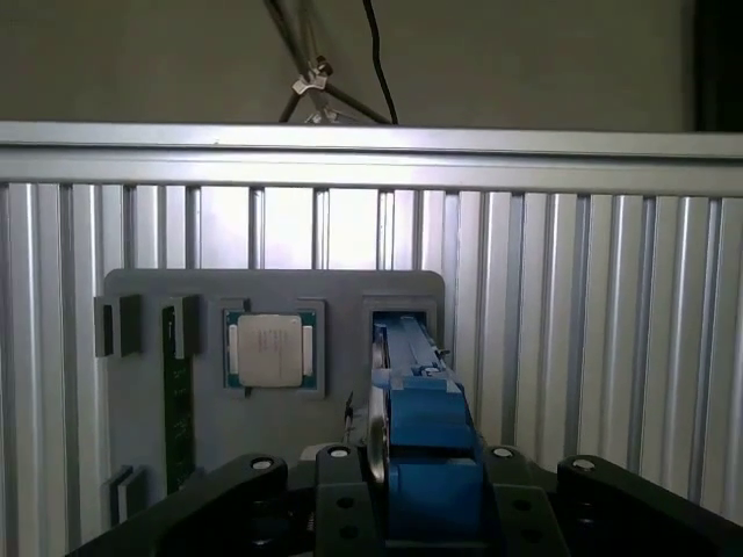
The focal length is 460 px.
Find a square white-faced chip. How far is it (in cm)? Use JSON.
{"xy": [269, 339], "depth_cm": 26.1}
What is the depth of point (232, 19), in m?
1.061
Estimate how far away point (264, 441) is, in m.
0.278
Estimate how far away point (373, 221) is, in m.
0.278
